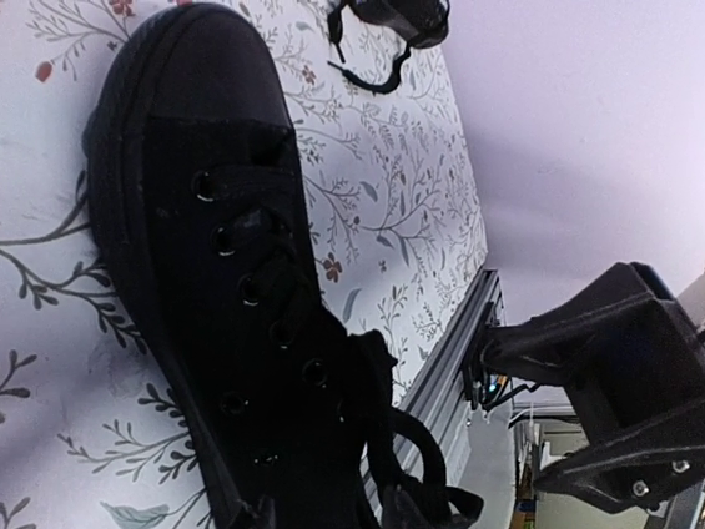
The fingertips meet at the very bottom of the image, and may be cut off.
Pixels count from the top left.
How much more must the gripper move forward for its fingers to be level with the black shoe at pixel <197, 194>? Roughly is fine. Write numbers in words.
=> Two inches.
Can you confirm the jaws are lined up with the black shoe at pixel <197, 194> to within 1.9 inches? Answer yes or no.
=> No.
